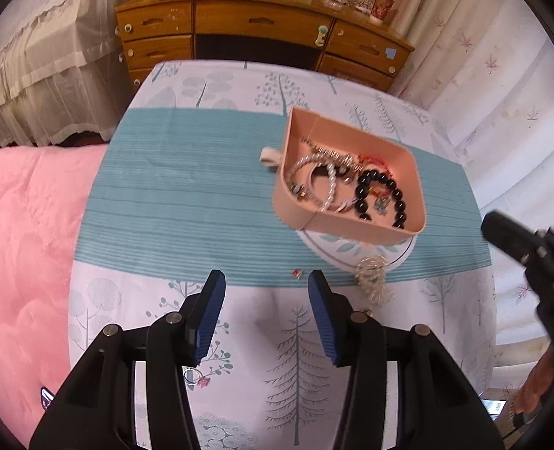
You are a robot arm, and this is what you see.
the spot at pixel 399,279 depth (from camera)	9 inches
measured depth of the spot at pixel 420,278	9 inches
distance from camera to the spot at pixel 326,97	13 inches
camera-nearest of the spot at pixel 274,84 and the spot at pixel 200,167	the spot at pixel 200,167
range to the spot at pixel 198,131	10 inches
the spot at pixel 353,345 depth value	3 inches
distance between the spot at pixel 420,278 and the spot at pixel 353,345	9 inches
